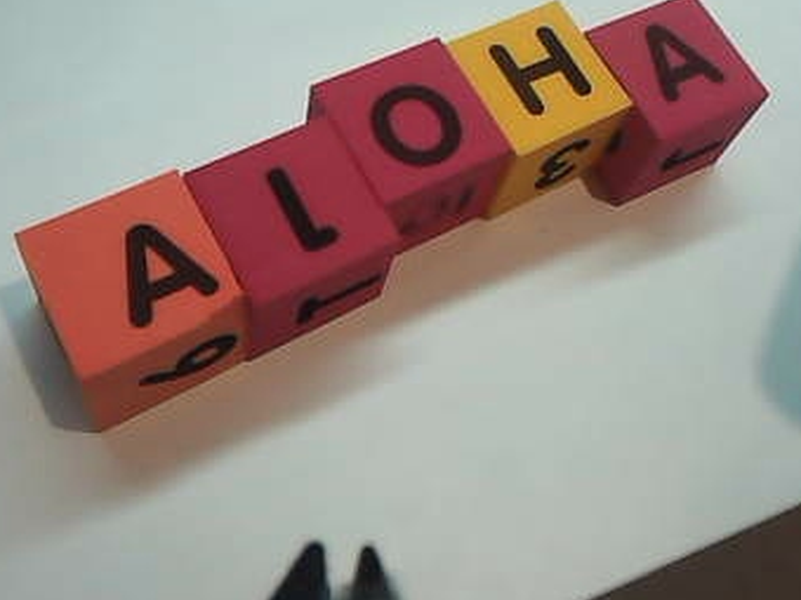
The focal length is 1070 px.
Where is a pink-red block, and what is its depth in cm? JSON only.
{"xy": [425, 140], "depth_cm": 35.1}
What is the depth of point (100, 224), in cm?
32.0
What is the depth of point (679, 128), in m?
0.371
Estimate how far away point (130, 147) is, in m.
0.391
